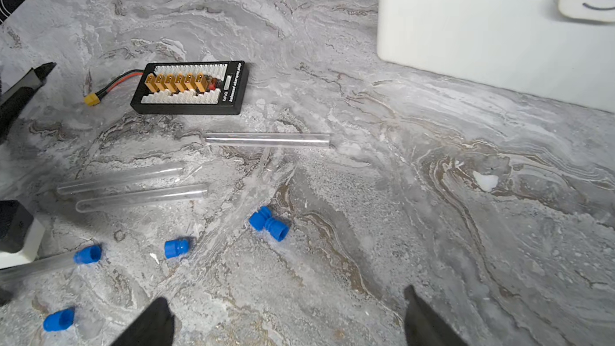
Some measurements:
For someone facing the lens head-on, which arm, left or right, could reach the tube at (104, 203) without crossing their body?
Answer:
right
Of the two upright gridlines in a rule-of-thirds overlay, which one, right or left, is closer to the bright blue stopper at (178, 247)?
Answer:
left
